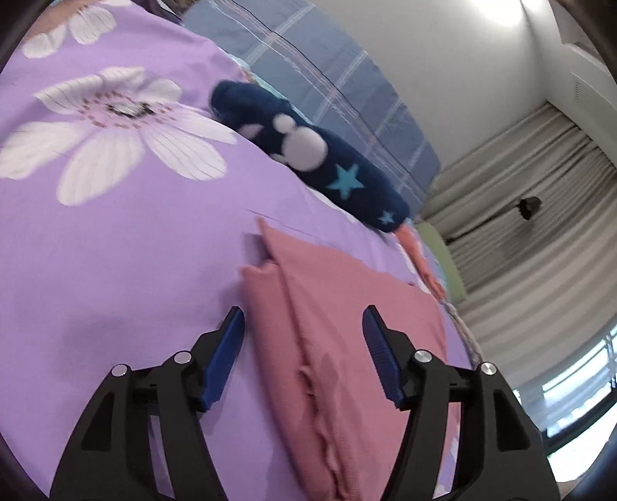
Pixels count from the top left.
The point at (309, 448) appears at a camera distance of 8 cm.
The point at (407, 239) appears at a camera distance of 56 cm.
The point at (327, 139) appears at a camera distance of 32 cm.
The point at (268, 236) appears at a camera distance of 16 cm.
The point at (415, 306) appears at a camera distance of 33 cm.
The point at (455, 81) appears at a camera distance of 95 cm.
